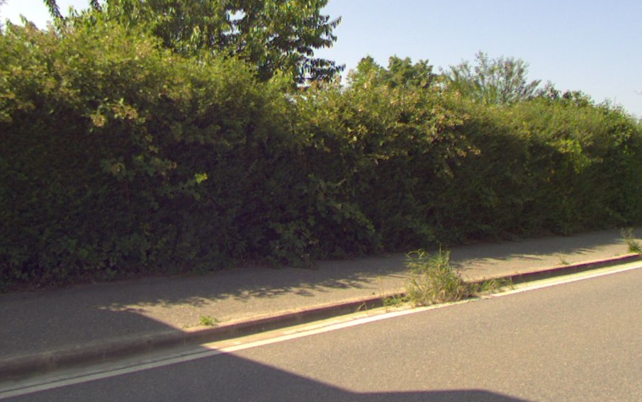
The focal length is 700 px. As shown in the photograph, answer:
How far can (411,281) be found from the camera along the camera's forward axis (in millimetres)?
9675

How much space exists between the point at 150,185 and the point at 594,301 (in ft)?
19.1

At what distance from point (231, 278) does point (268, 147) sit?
2.64m

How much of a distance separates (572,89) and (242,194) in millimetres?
15482

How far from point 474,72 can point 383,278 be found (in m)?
13.6

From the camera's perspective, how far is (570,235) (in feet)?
58.4

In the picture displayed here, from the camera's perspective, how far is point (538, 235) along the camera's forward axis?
56.3 feet

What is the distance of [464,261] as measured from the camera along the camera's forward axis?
12.2 m

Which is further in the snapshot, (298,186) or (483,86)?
(483,86)

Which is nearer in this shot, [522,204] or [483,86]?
[522,204]

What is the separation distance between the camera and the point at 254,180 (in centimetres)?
1071

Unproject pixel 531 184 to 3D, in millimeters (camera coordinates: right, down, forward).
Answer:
(4770, -373, 17343)

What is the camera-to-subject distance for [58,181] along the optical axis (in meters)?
8.25

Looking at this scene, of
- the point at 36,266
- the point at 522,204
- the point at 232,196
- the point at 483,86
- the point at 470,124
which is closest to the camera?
the point at 36,266

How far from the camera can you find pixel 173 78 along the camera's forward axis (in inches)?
374

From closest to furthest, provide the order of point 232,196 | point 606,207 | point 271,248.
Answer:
point 232,196 < point 271,248 < point 606,207

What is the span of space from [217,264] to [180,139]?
1.87 m

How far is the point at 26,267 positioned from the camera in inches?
325

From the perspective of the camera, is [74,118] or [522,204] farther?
[522,204]

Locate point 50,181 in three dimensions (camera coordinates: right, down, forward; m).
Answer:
(-3.28, -0.22, 8.18)

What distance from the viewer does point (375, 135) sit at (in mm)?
12816

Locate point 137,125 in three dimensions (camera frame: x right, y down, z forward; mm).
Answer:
(-2402, -952, 8961)

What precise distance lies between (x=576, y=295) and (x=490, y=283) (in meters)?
1.08
